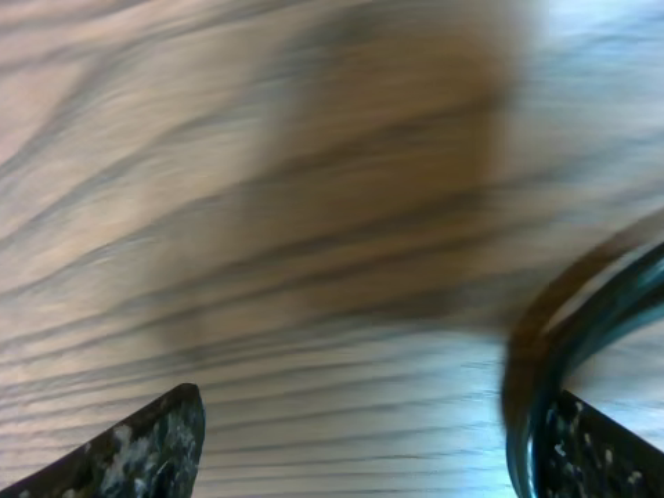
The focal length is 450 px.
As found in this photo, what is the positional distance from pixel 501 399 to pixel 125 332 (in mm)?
88

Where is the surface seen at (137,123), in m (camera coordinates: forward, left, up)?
(0.091, 0.038, 0.024)

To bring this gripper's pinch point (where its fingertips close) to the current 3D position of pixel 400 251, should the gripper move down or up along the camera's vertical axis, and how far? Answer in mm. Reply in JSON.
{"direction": "up", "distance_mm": 34}

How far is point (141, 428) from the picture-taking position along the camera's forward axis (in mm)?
78

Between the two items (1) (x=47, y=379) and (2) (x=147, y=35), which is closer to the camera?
(2) (x=147, y=35)

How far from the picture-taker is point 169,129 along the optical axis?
0.090m

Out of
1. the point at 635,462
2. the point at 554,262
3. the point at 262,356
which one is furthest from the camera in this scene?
the point at 262,356

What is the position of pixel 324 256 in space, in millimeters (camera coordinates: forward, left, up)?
(91, 1, -2)

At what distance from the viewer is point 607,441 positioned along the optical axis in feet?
0.218

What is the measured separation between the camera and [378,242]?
8.7cm

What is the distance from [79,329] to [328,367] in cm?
6.2

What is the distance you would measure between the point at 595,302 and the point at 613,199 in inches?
0.78

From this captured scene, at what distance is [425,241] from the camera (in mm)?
85

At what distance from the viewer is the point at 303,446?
11.0 cm

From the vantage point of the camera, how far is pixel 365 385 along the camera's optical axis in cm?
10.0

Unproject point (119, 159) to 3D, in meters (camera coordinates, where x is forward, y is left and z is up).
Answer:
(0.095, 0.043, 0.018)

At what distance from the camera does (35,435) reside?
0.133 metres

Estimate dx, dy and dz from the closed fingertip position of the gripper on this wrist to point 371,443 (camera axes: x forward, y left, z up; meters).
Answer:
(0.010, -0.001, -0.012)

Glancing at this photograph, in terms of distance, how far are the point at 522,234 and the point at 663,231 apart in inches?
0.94

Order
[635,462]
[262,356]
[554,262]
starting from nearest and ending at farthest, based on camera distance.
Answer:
[635,462] < [554,262] < [262,356]

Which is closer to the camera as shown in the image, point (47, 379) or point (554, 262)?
point (554, 262)

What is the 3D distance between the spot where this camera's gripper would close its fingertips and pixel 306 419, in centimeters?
2.0

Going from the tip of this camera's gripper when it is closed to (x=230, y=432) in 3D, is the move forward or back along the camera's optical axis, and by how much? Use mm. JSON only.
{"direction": "forward", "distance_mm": 20}

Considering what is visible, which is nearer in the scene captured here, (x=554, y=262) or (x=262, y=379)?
(x=554, y=262)

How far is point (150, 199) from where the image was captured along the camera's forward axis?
0.097 metres

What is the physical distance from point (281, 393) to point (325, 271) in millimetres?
34
